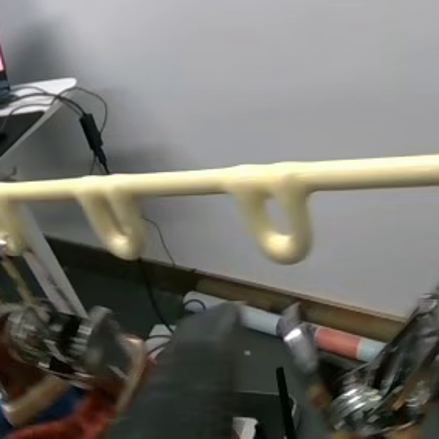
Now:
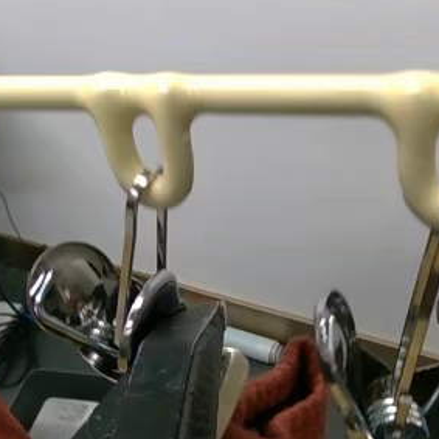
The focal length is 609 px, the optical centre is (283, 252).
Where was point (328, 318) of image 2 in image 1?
moved
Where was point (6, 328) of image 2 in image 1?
[164, 348]
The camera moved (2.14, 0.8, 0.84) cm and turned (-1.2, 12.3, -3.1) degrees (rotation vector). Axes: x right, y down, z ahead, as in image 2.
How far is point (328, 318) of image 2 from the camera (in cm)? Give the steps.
Match in image 1: it moved, so can't triangulate
Depth by eye ≈ 9.1 cm
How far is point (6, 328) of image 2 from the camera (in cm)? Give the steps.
Match in image 1: (164, 348)
Lens distortion: small
Corrected for the turn = (164, 348) rotated by (1.2, -12.3, 3.1) degrees = (15, 330)
Shift in x = 15 − 6 = 9 px, too small to triangulate
Depth by eye ≈ 112.7 cm
